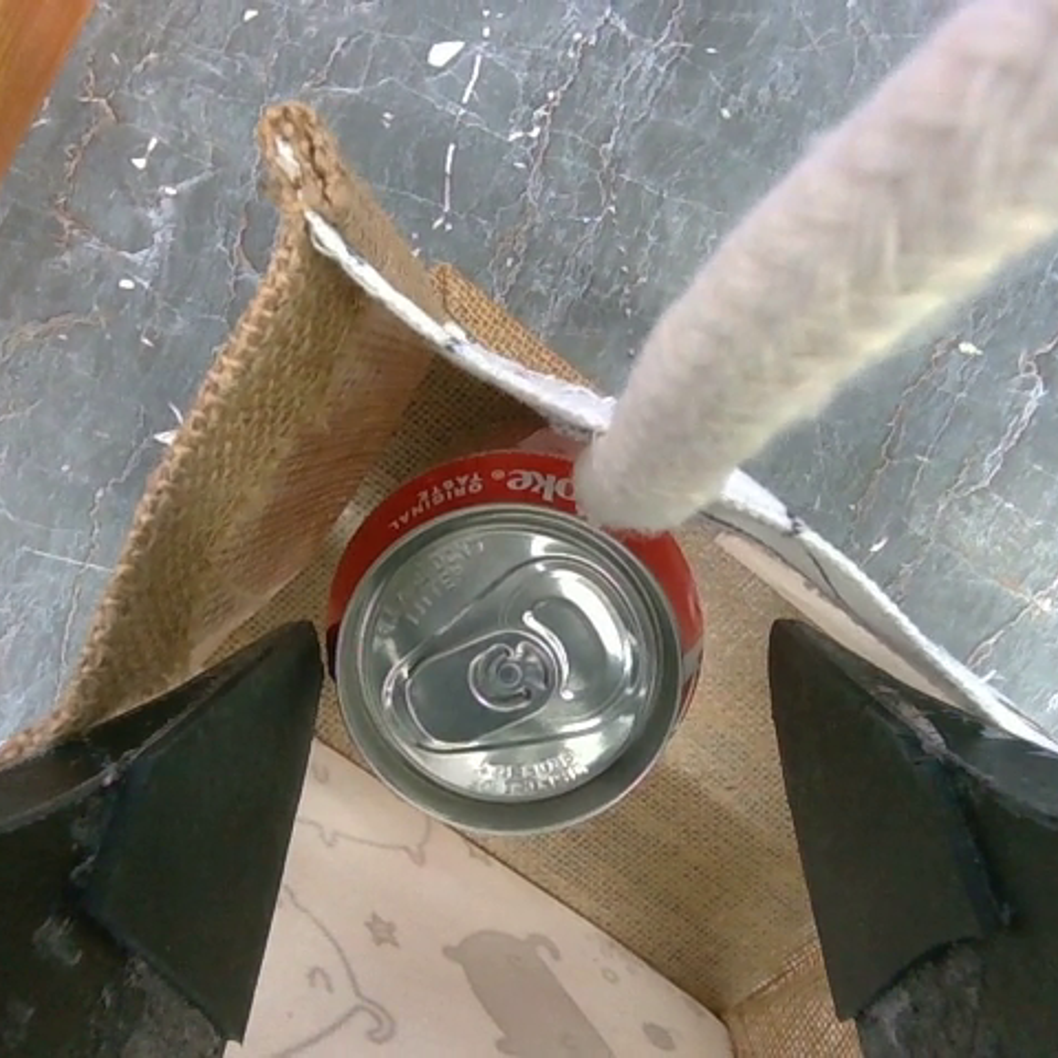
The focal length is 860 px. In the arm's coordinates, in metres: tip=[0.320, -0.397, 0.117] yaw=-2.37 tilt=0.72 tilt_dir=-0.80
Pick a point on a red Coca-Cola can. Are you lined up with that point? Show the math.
Red Coca-Cola can: at (519, 644)
Where the gripper would land if it went straight down: (539, 638)
Gap right in the image ≈ -0.003 m
Gap up in the image ≈ 0.004 m
Image right, in the arm's axes = (cos(yaw), sin(yaw)) = (cos(-2.37), sin(-2.37)) = (-0.717, -0.697)
Image up, in the arm's axes = (-sin(yaw), cos(yaw)) = (0.697, -0.717)
Move = gap right × image right + gap up × image up = -0.003 × (-0.717, -0.697) + 0.004 × (0.697, -0.717) = (0.005, -0.001) m
Goal = tip + move = (0.320, -0.397) + (0.005, -0.001) = (0.325, -0.398) m
Distance to move = √(0.005² + (-0.001)²) = 0.005 m
Lined up (within 0.02 m)? 0.005 < 0.02, so yes
